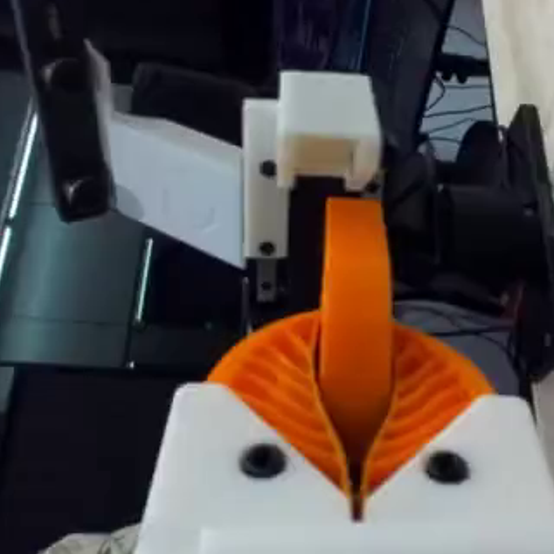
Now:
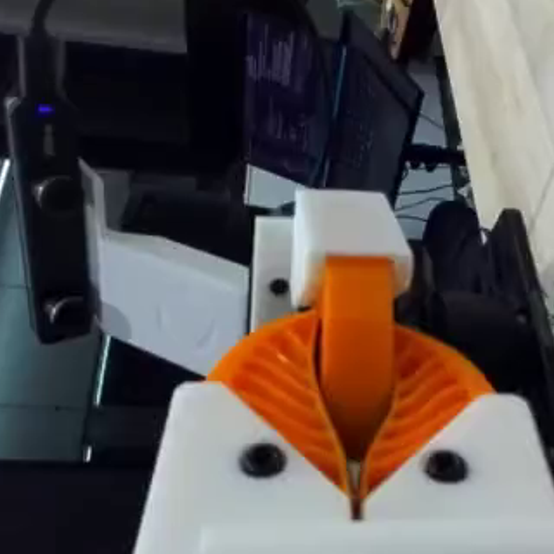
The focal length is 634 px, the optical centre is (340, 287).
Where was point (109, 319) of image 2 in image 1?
[123, 200]
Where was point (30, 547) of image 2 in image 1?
[76, 445]
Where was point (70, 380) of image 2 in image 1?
[111, 295]
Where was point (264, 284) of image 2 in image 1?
[254, 166]
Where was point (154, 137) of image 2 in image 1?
[188, 52]
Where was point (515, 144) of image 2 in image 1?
[535, 39]
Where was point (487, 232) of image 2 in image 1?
[504, 131]
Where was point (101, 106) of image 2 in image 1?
[133, 19]
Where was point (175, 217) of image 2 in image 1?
[181, 100]
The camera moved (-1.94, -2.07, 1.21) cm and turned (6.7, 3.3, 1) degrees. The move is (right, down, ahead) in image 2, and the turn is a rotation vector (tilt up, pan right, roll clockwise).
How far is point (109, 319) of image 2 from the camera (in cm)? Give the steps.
Match in image 1: (123, 200)
Lens distortion: small
Corrected for the turn = (123, 200) rotated by (-6.7, -3.3, -1) degrees = (83, 278)
Disparity in y = 278 - 319 = -41 px
Pixels from centre = 278 - 287 = -9 px
Depth = (focal length * move down - pixels from centre * move ahead) / disparity = (634 * (-2.07) - (-9) * 1.21) / (-41) = (-1312.38 - (-10.89)) / (-41) = -1301.49 / (-41) = 31.7 cm
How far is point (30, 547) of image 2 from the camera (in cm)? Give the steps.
Match in image 1: (76, 445)
Lens distortion: small
Corrected for the turn = (76, 445) rotated by (-6.7, -3.3, -1) degrees = (25, 537)
Disparity in y = 537 - 547 = -10 px
Pixels from centre = 537 - 287 = 250 px
Depth = (focal length * move down - pixels from centre * move ahead) / disparity = (634 * (-2.07) - 250 * 1.21) / (-10) = (-1312.38 - 302.5) / (-10) = -1614.88 / (-10) = 161.5 cm
